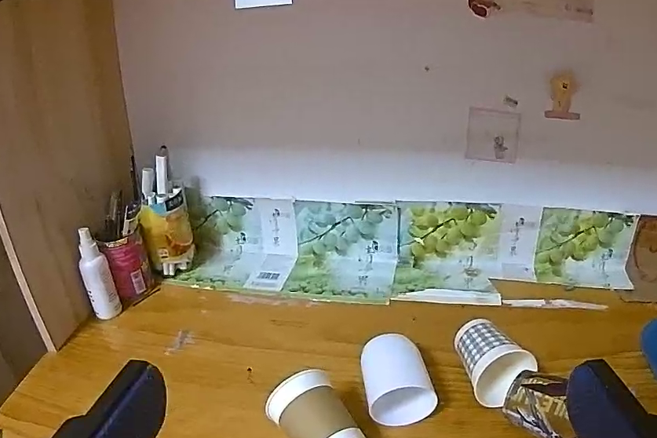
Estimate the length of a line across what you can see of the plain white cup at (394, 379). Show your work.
Physical size ≈ 6.3 cm
Endpoints: (365, 389), (426, 369)
Apparent size = sqrt((426 - 365)^2 + (389 - 369)^2) = 64 px
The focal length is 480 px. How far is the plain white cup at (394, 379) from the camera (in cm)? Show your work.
Depth = focal length * physical size / apparent size = 480 * 6.3 / 64 = 47.2 cm
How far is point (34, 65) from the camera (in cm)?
47.1
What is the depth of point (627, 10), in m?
0.52
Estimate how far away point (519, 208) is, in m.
0.67
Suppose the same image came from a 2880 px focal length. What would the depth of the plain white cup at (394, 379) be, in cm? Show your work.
Depth = focal length * physical size / apparent size = 2880 * 6.3 / 64 = 283.5 cm
